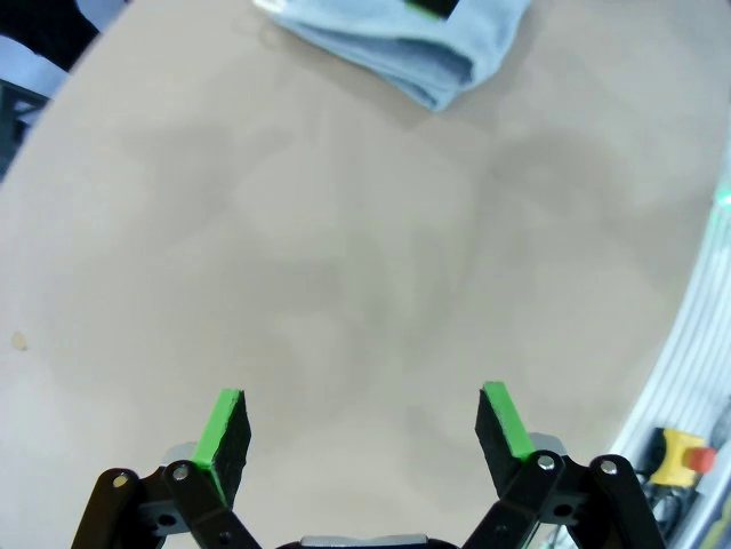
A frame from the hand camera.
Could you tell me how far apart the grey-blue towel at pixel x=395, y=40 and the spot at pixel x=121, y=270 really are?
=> It's about 0.275 m.
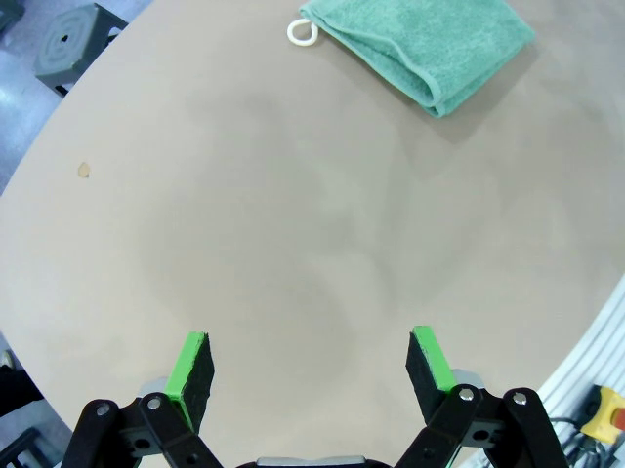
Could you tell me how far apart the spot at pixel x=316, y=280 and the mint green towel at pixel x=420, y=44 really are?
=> It's about 0.245 m.
